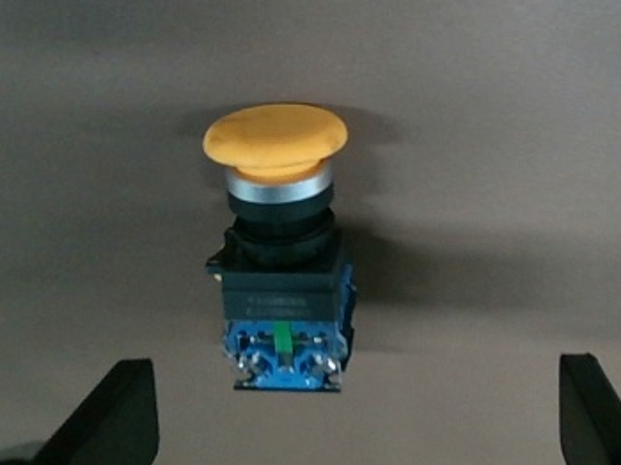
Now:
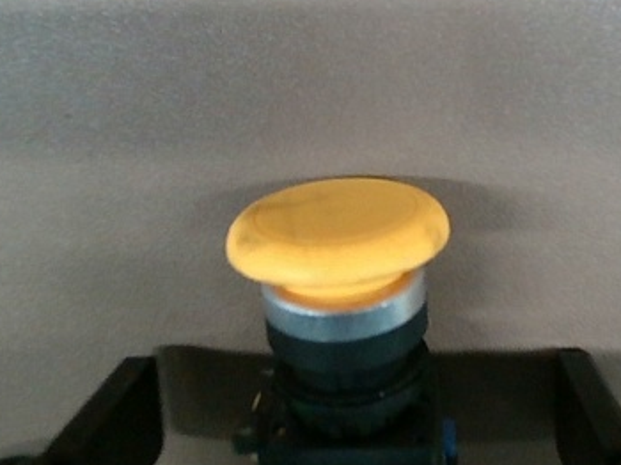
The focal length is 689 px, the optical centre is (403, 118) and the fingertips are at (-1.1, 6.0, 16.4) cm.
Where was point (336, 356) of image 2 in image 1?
[270, 213]
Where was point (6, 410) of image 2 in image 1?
[51, 253]
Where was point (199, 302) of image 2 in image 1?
[186, 185]
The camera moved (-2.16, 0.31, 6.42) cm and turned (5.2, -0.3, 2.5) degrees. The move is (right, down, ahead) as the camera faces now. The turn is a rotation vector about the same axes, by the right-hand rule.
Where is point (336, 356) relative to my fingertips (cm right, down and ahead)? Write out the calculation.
Same point in image 1: (270, 213)
Lens distortion: small
Corrected for the turn = (270, 213) rotated by (-5.2, 0.3, -2.5) degrees = (277, 283)
Shift in y = 283 - 356 = -73 px
Pixels from centre = 283 - 118 = 165 px
Depth = (focal length · move down - pixels from centre · move ahead) / shift = (689 · 0.31 - 165 · 6.42) / (-73) = (213.59 - 1059.3) / (-73) = -845.71 / (-73) = 11.6 cm
Right of the camera = (x - centre x) · depth / focal length = (336 - 403) · 11.6 / 689 = -1.1 cm
Down from the camera = (y - centre y) · depth / focal length = (356 - 118) · 11.6 / 689 = 4.0 cm
From the fingertips = (right, down, depth) - fingertips = (-1.1, 4.0, 11.6) - (-1.1, 6.0, 16.4) = (0.0, -2.0, -4.8) cm
Between the fingers? no
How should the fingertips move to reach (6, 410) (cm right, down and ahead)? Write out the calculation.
Same point in image 1: (51, 253)
Lens distortion: small
Corrected for the turn = (51, 253) rotated by (-5.2, 0.3, -2.5) degrees = (55, 334)
Shift in y = 334 - 410 = -76 px
Pixels from centre = 334 - 118 = 216 px
Depth = (focal length · move down - pixels from centre · move ahead) / shift = (689 · 0.31 - 216 · 6.42) / (-76) = (213.59 - 1386.72) / (-76) = -1173.13 / (-76) = 15.4 cm
Right of the camera ≈ -9.0 cm
Down from the camera ≈ 6.7 cm
From the fingertips = (right, down, depth) - fingertips = (-9.0, 6.7, 15.4) - (-1.1, 6.0, 16.4) = (-7.9, 0.7, -1.0) cm
Between the fingers? no
